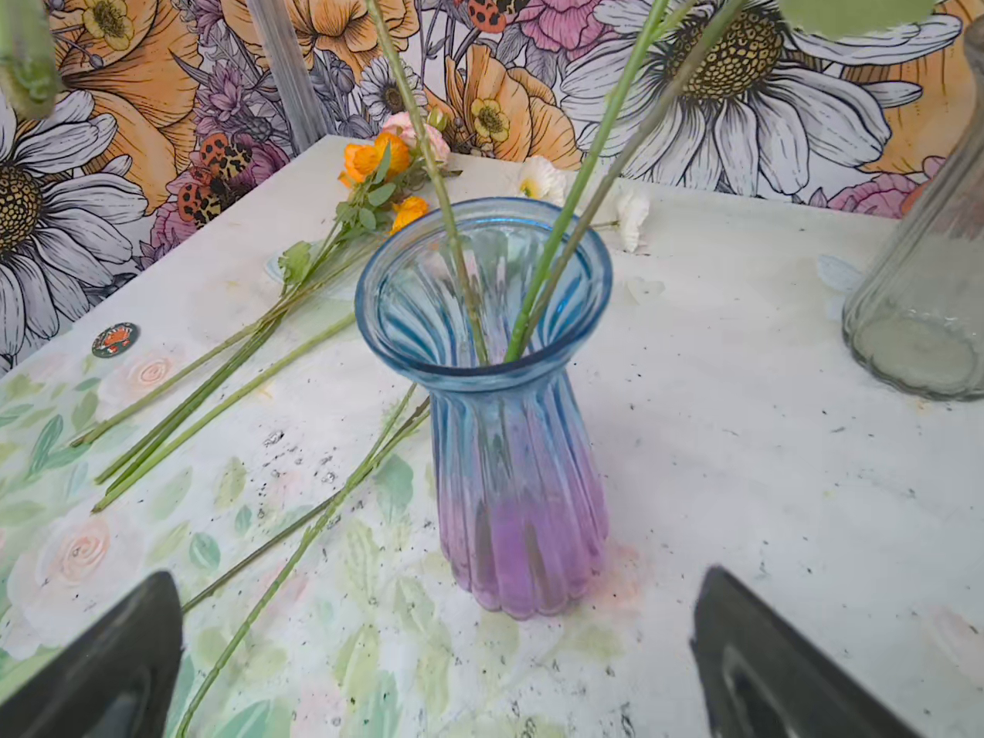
Lining my fingers up with the vase seen at (520, 498) takes a sideways move of 0.042 meters right.
Along the gripper's pointing direction, the vase seen at (520, 498) lies ahead of the fingertips by 0.117 meters.
